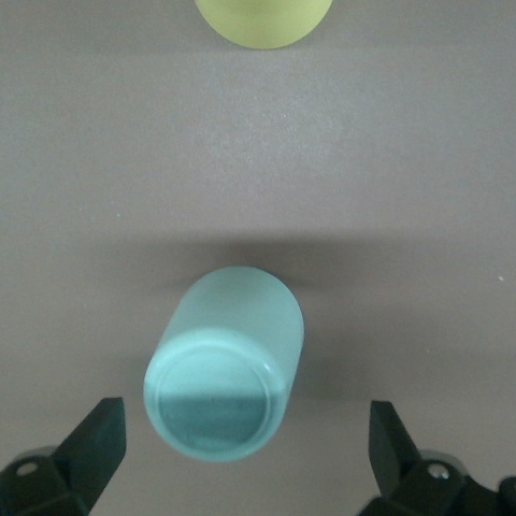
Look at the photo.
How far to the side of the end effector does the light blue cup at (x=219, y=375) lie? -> 0.011 m to the left
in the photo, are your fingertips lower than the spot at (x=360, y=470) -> no
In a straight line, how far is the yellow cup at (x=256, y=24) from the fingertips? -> 0.172 m
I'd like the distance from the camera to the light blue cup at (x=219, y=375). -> 0.154 m
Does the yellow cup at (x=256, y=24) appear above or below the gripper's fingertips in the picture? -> above
